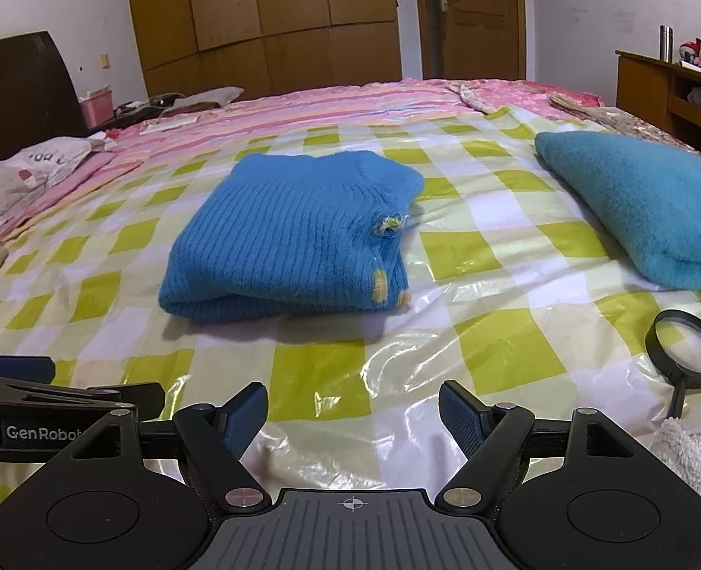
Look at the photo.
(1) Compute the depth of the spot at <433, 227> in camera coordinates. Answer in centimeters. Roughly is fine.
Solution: 31 cm
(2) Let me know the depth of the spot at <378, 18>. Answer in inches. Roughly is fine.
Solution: 73 in
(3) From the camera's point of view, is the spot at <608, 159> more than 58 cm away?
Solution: no
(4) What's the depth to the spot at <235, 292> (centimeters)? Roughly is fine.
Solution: 22 cm
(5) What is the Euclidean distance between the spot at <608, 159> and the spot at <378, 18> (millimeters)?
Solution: 2210 mm
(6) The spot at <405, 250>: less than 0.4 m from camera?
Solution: yes
